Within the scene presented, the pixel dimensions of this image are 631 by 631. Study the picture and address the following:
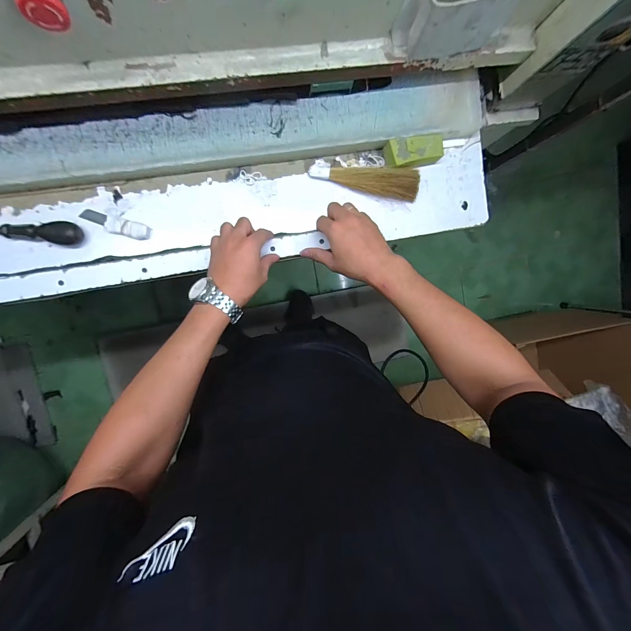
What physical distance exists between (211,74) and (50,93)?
205mm

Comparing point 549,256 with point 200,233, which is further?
point 549,256

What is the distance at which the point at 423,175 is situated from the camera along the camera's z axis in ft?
1.72

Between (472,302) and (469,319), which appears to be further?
(472,302)

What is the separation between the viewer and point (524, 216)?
59.50 inches

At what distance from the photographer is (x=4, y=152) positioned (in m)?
0.41

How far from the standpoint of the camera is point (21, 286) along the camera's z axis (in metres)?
0.44

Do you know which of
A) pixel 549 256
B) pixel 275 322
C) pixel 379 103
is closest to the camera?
pixel 379 103

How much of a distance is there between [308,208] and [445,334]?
31.5cm

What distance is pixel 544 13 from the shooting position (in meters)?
0.40

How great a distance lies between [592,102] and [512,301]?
127.1 cm

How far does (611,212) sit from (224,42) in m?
2.45

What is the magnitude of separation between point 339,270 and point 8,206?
530 millimetres

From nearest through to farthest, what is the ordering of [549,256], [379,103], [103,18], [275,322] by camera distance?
[103,18], [379,103], [275,322], [549,256]

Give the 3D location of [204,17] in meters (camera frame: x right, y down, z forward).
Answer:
(-0.128, -0.345, 0.327)

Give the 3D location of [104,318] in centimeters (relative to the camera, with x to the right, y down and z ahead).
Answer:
(-110.2, 1.6, 147.6)

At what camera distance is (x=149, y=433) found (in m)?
0.31

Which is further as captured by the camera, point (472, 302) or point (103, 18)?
point (472, 302)

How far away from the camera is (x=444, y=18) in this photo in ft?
1.15

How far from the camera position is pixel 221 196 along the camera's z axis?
1.567ft

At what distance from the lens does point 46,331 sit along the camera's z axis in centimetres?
145.0

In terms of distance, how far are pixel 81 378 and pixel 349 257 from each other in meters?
1.72

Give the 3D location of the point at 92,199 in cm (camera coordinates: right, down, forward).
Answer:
(-36.1, -18.8, 45.8)
